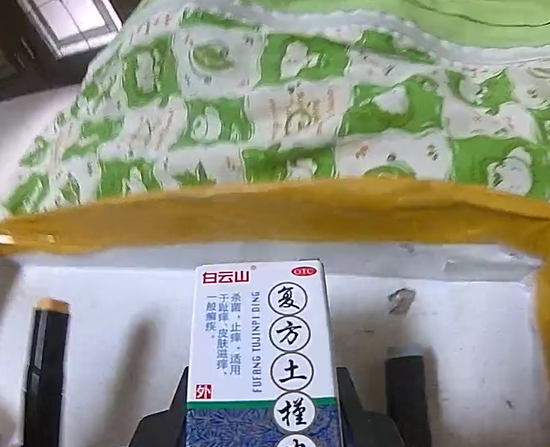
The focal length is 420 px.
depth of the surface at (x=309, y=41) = 20.7 centimeters
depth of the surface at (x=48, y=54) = 159.1 centimeters
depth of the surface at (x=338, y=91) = 18.9 centimeters
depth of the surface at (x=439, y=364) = 13.1 centimeters
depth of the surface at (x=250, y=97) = 20.2 centimeters
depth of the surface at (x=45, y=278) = 21.3 centimeters
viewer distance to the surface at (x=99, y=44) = 144.3 centimeters
